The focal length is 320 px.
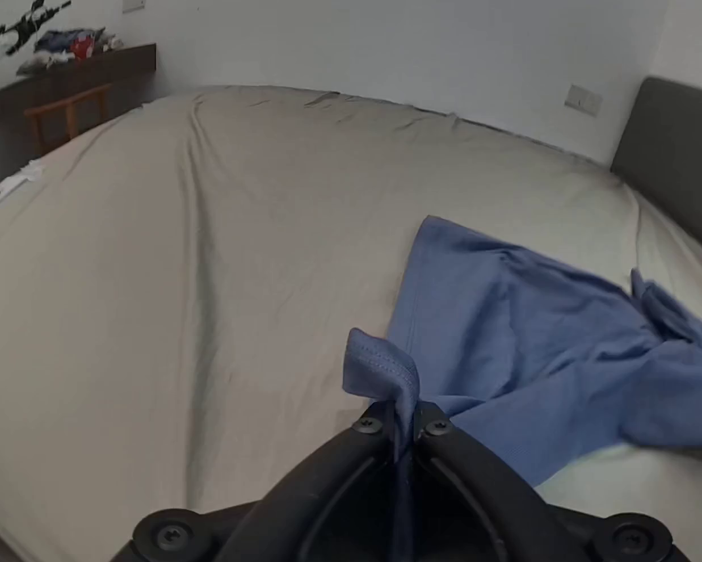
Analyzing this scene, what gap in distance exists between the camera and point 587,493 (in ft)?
0.580

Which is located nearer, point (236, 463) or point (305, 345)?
point (236, 463)

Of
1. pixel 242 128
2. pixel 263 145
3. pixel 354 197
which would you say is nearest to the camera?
pixel 354 197

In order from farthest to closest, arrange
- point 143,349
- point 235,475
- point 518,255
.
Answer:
1. point 518,255
2. point 143,349
3. point 235,475

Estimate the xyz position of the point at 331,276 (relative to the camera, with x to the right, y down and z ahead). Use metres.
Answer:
(-0.022, -0.005, 0.358)

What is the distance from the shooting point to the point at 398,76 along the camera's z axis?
1.113 meters

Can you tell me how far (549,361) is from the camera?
0.253m

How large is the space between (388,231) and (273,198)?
0.186 meters

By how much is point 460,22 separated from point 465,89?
0.280m

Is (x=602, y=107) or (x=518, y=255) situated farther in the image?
(x=602, y=107)

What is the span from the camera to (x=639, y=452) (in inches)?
7.55

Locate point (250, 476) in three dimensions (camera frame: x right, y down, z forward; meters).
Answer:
(-0.073, 0.133, 0.192)

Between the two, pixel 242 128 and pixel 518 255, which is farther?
pixel 242 128

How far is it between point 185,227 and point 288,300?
0.193 m

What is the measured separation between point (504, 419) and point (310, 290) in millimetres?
222

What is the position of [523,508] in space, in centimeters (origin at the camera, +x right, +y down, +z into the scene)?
(3.3, 4.9, 5.0)

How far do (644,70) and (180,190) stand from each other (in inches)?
68.59

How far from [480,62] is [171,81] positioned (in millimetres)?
1429

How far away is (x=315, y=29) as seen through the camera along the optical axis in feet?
3.406

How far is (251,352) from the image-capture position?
0.270 m

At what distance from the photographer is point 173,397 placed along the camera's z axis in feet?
0.739

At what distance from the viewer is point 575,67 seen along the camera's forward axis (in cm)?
90.2

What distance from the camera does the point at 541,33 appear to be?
33.68 inches
